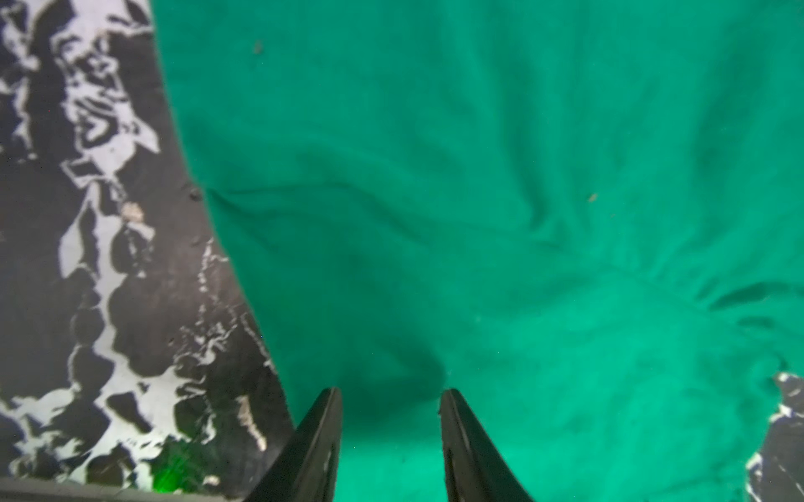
For alignment with the green cloth located at (503, 187), would you move the gripper left or right?
right
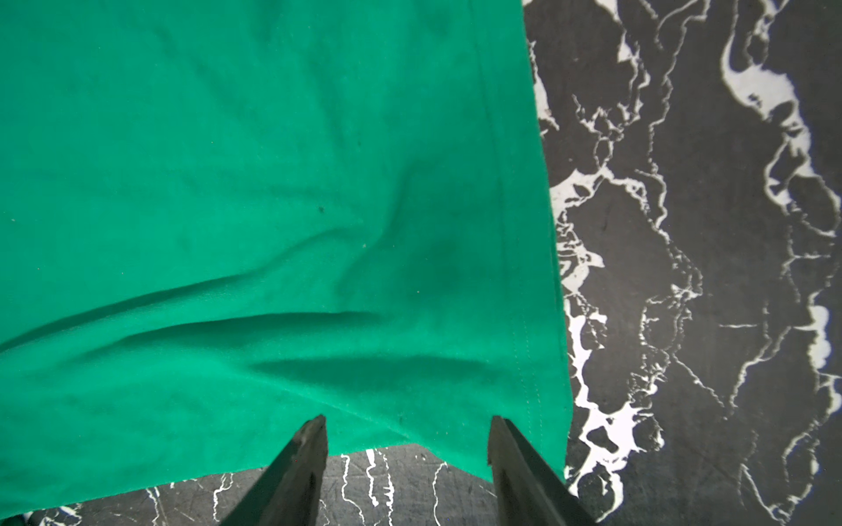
For alignment with the green cloth located at (279, 232), would you move the gripper left or right?
left
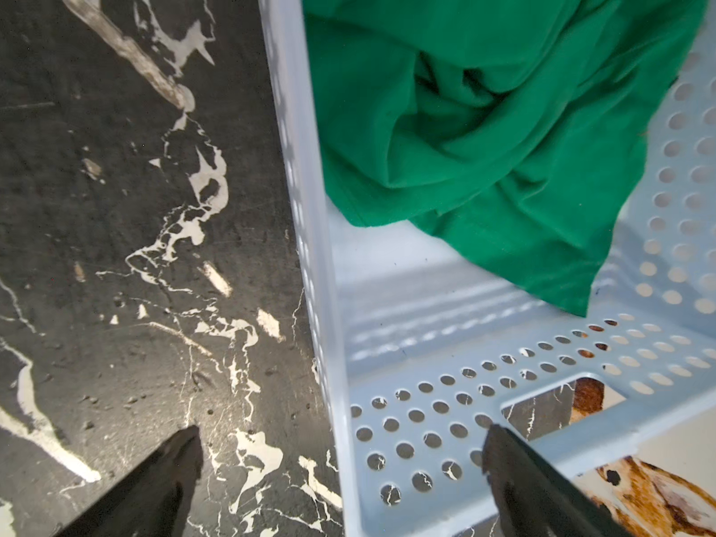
For alignment with the pale blue perforated plastic basket located at (415, 317), would you move the gripper left or right?
right
